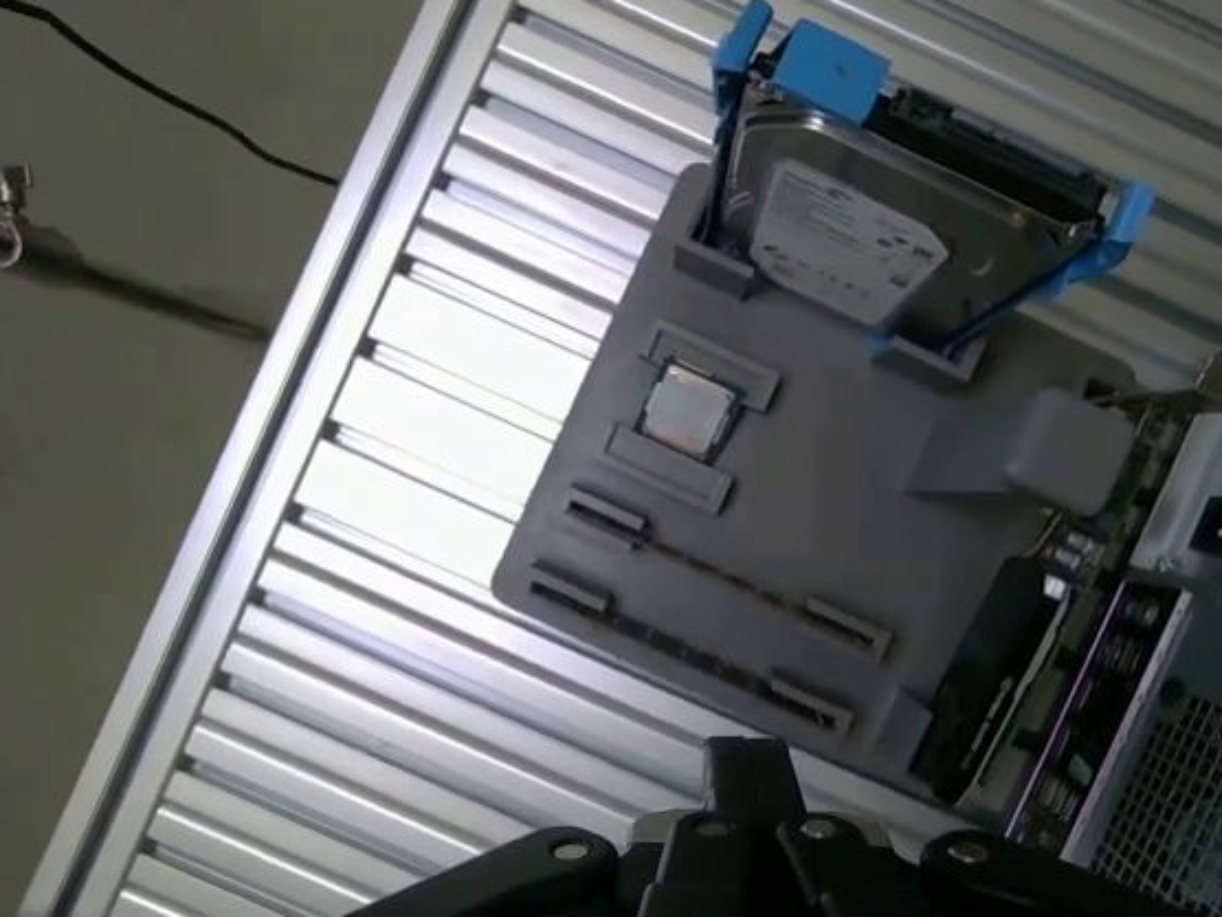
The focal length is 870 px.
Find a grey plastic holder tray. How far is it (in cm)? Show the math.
Location: (768, 575)
Opposite edges: (705, 702), (870, 347)
Size in pixels = √((870 - 705)² + (702 - 347)²) = 391 px
Physical size ≈ 16.8 cm
Depth = focal length × physical size / size in pixels = 870 × 16.8 / 391 = 37.4 cm
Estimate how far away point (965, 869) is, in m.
0.10
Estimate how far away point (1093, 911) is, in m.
0.09
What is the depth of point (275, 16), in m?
1.13
